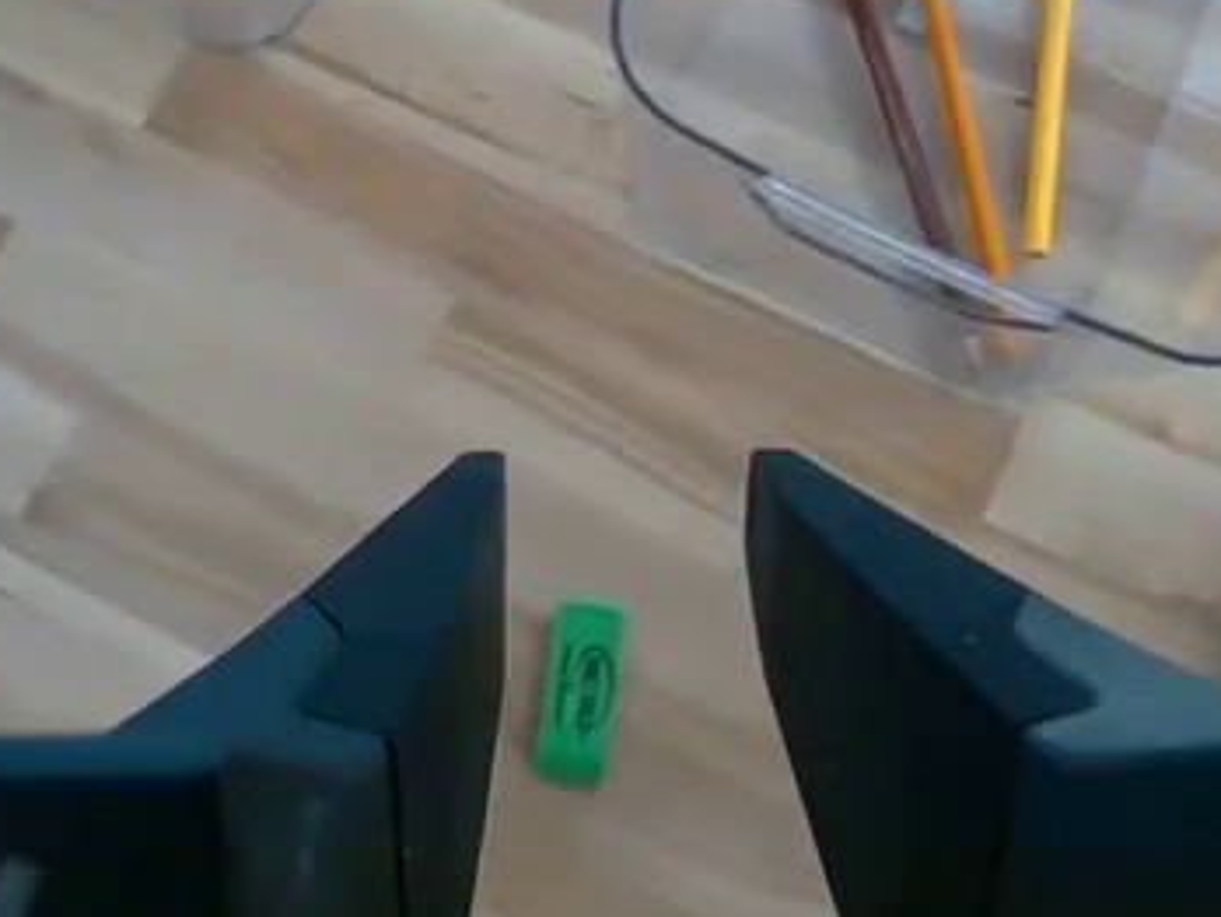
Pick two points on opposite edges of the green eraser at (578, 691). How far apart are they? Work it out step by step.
Actual size ≈ 5.0 cm
Edges: (565, 784), (591, 601)
Size in pixels = sqrt((591 - 565)^2 + (784 - 601)^2) = 185 px
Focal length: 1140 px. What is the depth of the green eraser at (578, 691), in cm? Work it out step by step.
Depth = focal length * actual size / size in pixels = 1140 * 5.0 / 185 = 30.8 cm
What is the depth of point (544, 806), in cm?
31.7
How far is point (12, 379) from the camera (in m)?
0.348
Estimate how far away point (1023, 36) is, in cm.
37.6
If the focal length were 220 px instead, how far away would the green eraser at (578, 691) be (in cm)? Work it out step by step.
Depth = focal length * actual size / size in pixels = 220 * 5.0 / 185 = 5.9 cm
